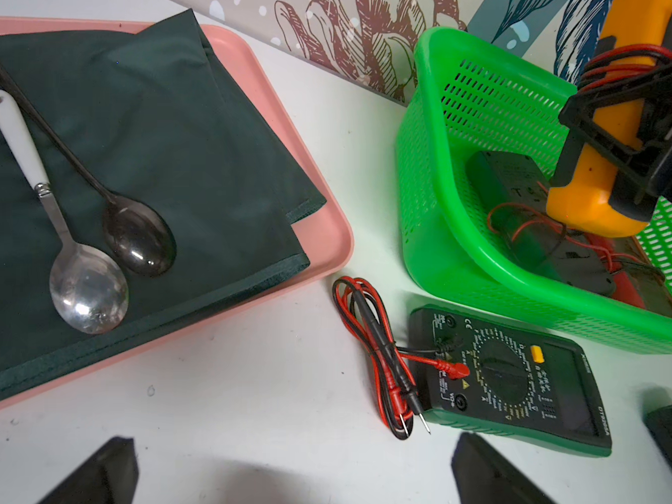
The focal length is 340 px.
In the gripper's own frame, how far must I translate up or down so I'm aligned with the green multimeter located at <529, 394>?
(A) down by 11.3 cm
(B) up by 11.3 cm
(A) down by 11.3 cm
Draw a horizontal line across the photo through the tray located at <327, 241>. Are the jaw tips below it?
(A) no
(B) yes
(B) yes
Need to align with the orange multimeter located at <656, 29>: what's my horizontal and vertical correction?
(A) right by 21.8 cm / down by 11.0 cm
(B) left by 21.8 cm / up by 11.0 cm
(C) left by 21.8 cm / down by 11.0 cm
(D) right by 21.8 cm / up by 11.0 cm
(D) right by 21.8 cm / up by 11.0 cm
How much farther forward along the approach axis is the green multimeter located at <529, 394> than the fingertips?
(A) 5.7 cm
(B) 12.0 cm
(B) 12.0 cm
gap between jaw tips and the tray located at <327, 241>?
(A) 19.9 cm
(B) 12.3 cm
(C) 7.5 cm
(A) 19.9 cm
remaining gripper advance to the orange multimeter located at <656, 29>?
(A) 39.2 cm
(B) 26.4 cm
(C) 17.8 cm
(C) 17.8 cm
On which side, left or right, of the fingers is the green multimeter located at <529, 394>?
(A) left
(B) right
(B) right
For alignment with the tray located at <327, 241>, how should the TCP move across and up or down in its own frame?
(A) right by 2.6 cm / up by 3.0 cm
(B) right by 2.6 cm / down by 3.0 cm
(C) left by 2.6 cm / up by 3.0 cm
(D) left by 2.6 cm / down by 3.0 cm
(B) right by 2.6 cm / down by 3.0 cm
